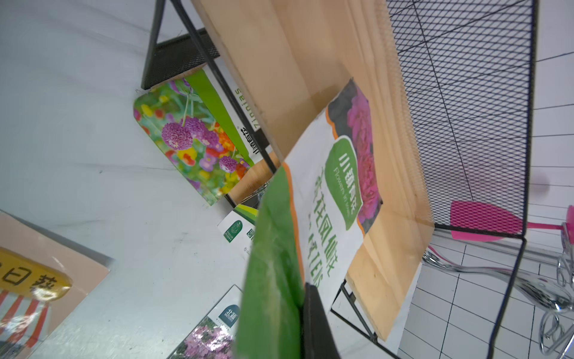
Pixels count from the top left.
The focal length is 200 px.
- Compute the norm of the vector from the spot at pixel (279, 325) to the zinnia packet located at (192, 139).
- 194mm
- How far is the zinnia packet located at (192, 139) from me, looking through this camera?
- 208mm
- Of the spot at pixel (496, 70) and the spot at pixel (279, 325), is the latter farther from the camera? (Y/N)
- N
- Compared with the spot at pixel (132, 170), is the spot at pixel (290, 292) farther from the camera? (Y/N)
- N
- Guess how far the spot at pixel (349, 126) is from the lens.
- 114mm
